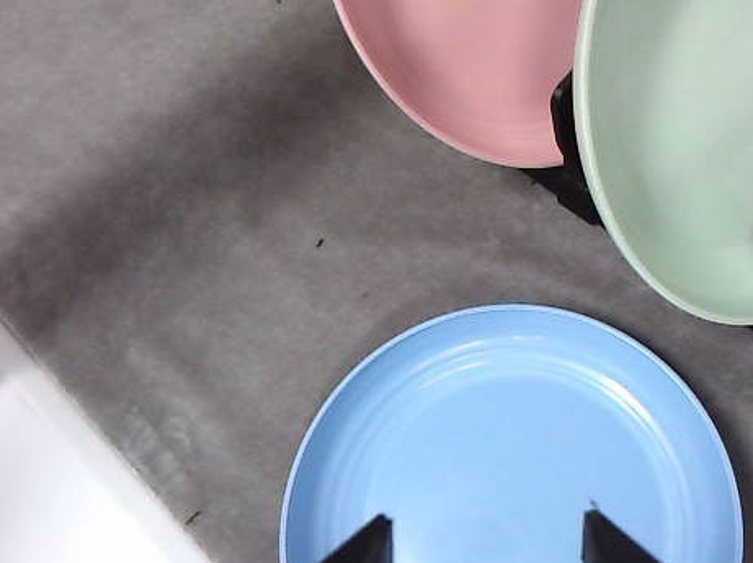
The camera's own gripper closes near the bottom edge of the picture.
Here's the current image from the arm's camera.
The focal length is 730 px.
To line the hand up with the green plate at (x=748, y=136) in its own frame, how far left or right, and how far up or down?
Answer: The gripper should go 11.6 centimeters to the right and 4.7 centimeters up.
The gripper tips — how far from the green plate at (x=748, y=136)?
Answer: Around 26.6 centimeters to the green plate at (x=748, y=136).
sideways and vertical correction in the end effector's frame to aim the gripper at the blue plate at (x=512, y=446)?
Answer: To line the gripper up with the blue plate at (x=512, y=446) in its own frame, it should move 1.3 centimeters to the right and 9.1 centimeters down.
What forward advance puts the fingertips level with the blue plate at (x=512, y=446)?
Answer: Around 20.6 centimeters forward.
